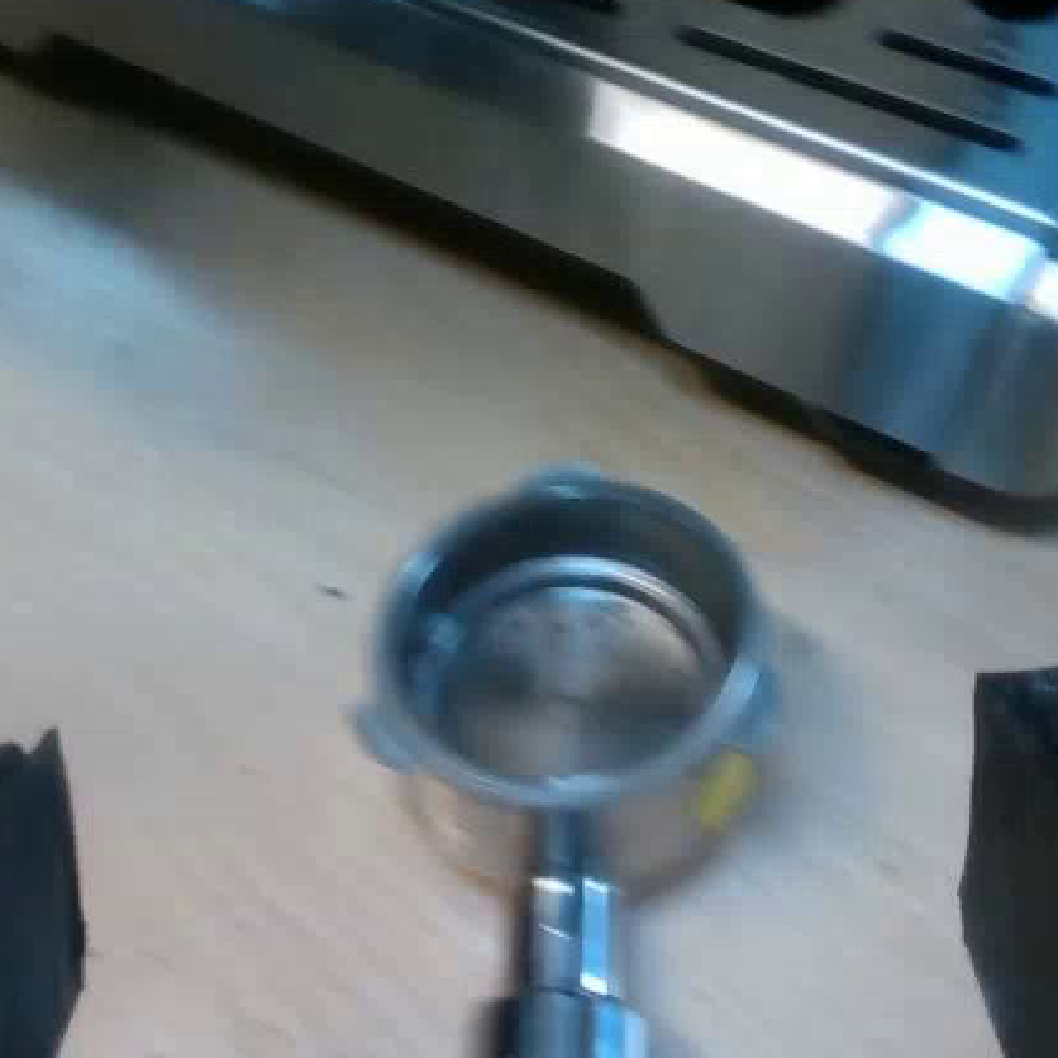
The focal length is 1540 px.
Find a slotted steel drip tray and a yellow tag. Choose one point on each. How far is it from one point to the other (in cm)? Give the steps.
Slotted steel drip tray: pixel (899, 115), depth: about 27.1 cm
Yellow tag: pixel (730, 780), depth: about 23.3 cm
Gap in the image plane: about 11.4 cm
Depth gap = 27.1 - 23.3 = 3.8 cm
Distance = sqrt(gap in the image plane^2 + depth gap^2) = sqrt(11.4^2 + 3.8^2) = 12.0 cm
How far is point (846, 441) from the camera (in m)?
0.296
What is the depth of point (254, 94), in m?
0.327
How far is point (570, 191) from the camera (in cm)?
28.9
